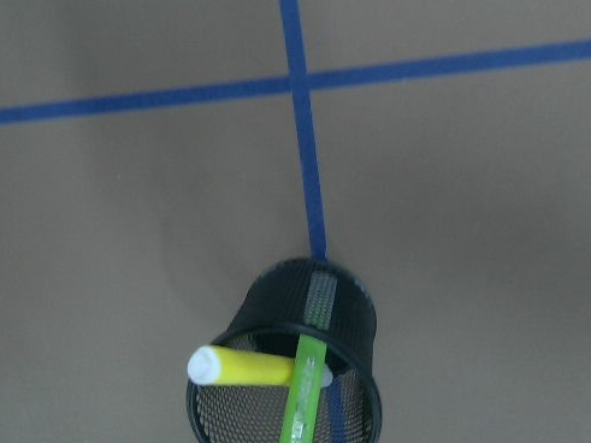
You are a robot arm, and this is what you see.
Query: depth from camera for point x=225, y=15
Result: 0.30 metres.
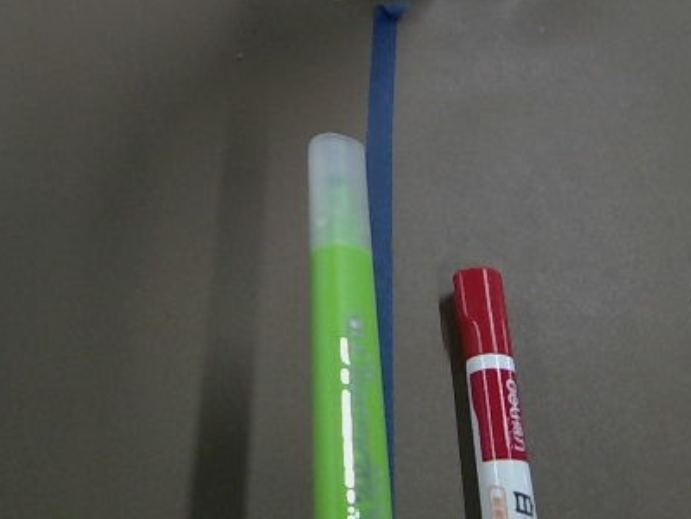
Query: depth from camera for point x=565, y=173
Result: 0.31 metres.
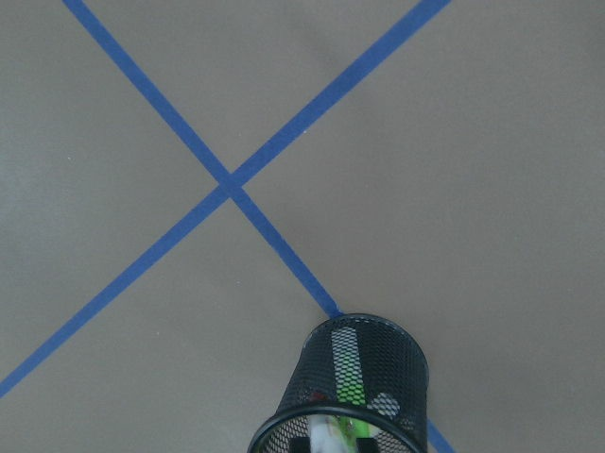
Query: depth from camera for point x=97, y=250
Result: 0.32 metres.
